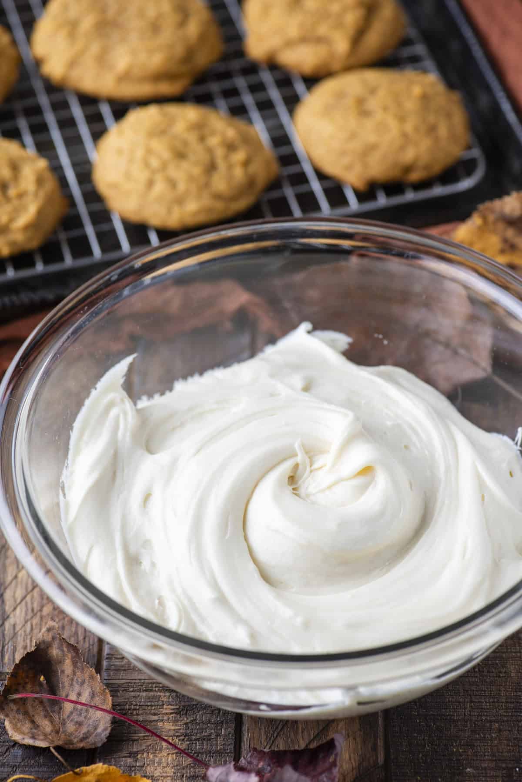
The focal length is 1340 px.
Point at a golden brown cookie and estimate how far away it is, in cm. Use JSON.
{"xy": [182, 166], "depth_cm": 51.0}
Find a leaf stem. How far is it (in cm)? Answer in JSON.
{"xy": [112, 716], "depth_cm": 36.4}
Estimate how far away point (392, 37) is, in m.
0.571
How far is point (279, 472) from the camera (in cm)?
37.0
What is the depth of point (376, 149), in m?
0.521
